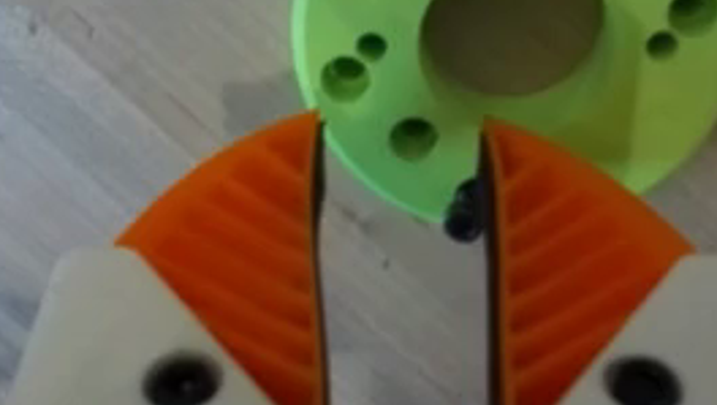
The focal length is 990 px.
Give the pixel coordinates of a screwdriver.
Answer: not in frame
